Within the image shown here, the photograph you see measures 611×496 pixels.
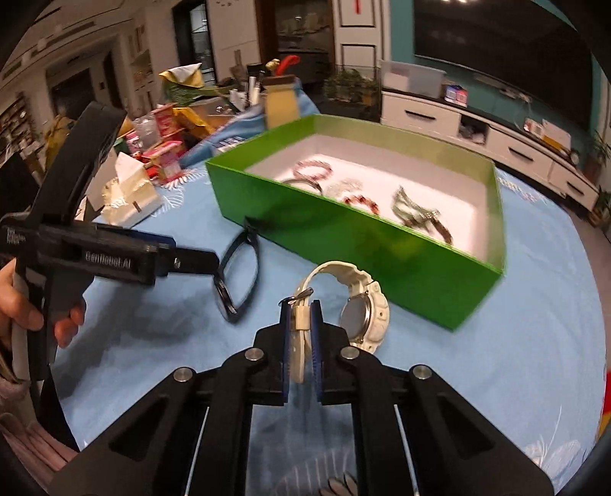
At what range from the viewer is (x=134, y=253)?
93mm

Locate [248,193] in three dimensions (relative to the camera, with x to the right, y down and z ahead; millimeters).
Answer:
(-48, -49, 204)

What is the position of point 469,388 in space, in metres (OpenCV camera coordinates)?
(0.121, 0.101, 0.114)

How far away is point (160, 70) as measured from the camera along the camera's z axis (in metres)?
2.250

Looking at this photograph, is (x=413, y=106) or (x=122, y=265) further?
(x=413, y=106)

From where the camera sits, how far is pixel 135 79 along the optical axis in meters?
2.412

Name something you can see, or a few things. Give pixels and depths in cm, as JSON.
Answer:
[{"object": "black watch", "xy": [237, 279], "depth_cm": 20.4}, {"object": "white watch", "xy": [363, 314], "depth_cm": 13.0}, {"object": "green box", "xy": [344, 237], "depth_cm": 16.3}]

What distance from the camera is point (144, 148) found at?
0.494 meters

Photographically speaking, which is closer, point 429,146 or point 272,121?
point 429,146

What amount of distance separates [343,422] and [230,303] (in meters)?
0.121

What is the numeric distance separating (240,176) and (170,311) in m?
0.136

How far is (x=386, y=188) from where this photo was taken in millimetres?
289

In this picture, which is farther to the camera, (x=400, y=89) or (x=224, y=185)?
(x=400, y=89)

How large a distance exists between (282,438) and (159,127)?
1.839 ft

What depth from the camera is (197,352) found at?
154mm

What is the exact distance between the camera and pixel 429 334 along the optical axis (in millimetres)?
151

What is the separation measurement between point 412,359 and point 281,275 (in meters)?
0.128

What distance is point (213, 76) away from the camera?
234.2cm
